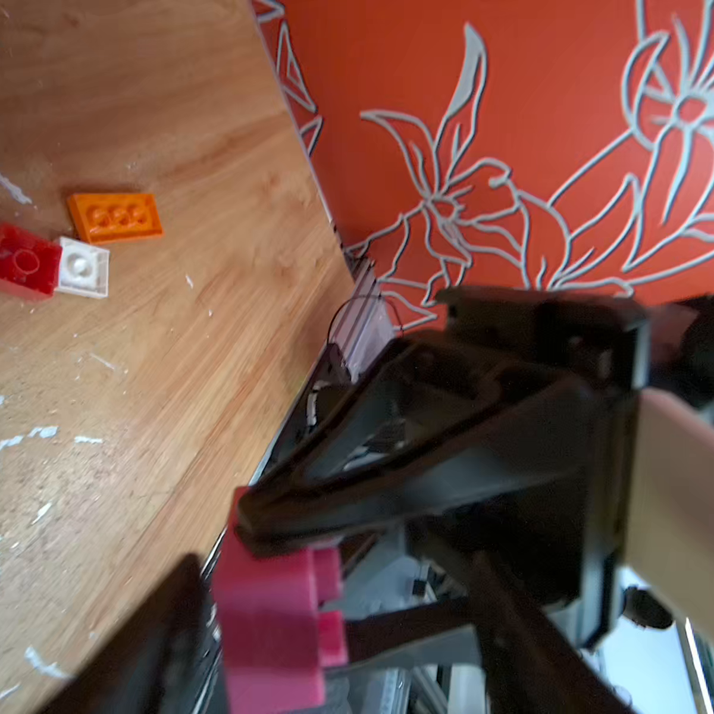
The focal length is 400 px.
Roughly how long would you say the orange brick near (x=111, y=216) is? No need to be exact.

6 cm.

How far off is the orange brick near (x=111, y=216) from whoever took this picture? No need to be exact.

29 cm.

